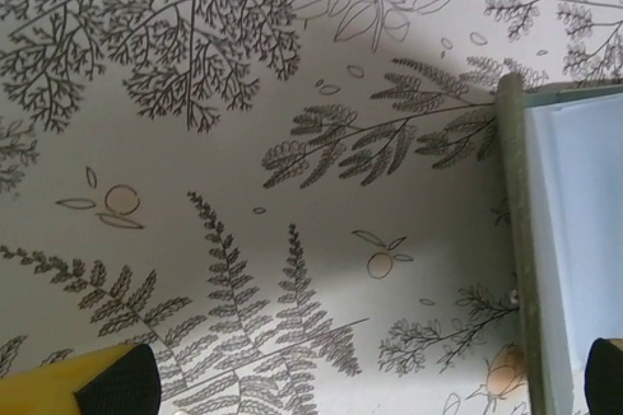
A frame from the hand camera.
shift to point the jaws at the floral cloth at x=226, y=157: 1.5 inches to the left, then 0.8 inches up
forward reach from fingertips to the floral cloth at x=226, y=157: 2.0 inches
